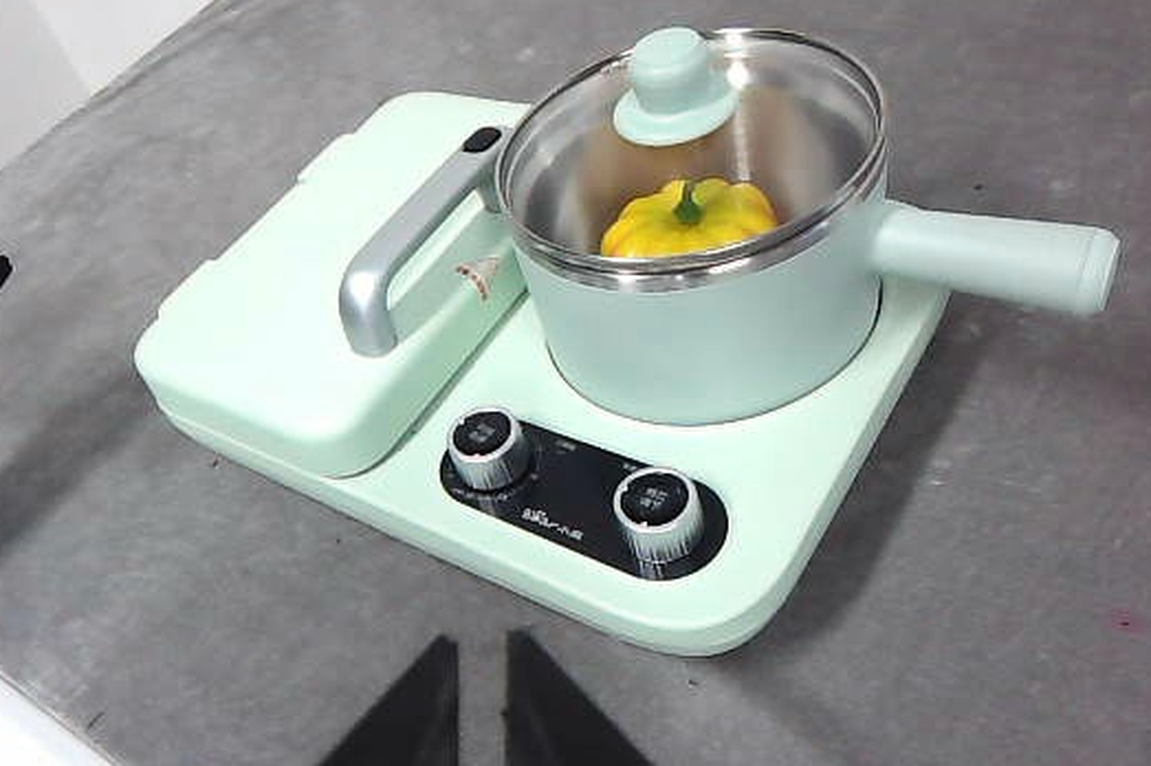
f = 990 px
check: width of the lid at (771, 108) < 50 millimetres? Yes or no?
No
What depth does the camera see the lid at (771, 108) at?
~43.2 centimetres
